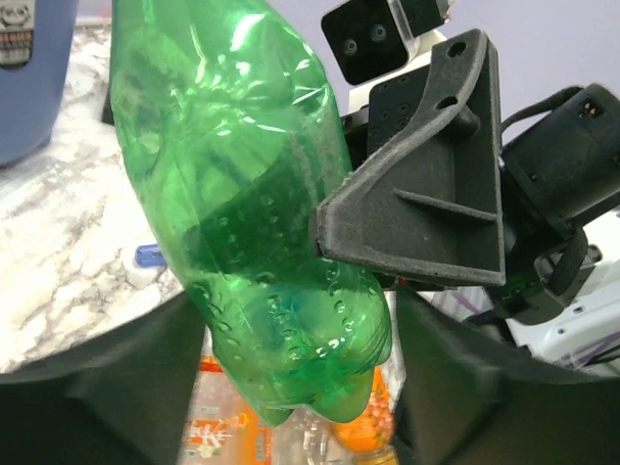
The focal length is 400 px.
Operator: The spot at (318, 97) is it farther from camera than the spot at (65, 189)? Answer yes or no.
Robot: no
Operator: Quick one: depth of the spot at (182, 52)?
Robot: approximately 9.2 centimeters
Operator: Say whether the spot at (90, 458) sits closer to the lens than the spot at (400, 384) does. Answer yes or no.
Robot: yes
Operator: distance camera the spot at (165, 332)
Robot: approximately 10.8 centimeters
